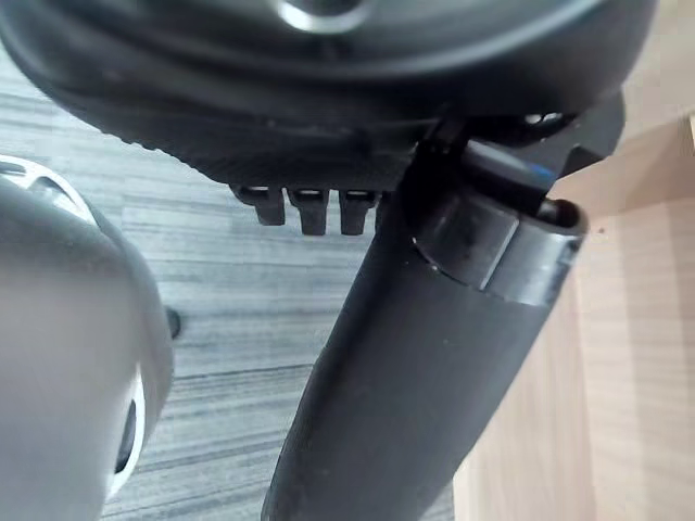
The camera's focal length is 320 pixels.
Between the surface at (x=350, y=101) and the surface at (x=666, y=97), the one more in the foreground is the surface at (x=350, y=101).
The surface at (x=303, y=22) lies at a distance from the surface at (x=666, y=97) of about 49.0 cm.
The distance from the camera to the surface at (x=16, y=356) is 8.8 cm.
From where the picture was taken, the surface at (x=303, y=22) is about 3.5 cm away.
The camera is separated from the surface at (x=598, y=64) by 3.9 cm.
